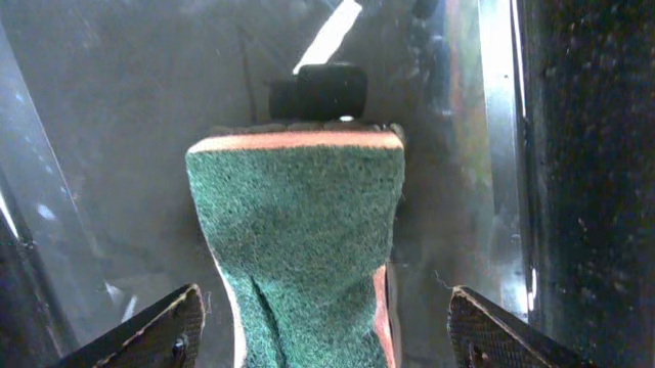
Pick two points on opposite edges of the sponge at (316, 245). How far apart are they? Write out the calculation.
True span ≈ 4.9 cm
Opposite edges: (208, 245), (391, 245)
Span in the image = 391 − 208 = 183 px
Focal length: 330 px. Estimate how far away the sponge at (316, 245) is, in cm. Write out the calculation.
Distance = focal length × true span / span in the image = 330 × 4.9 / 183 = 8.8 cm
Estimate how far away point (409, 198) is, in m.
0.113
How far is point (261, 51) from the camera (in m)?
0.101
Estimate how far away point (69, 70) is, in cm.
10.0
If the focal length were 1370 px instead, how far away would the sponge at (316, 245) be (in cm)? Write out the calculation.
Distance = focal length × true span / span in the image = 1370 × 4.9 / 183 = 36.7 cm
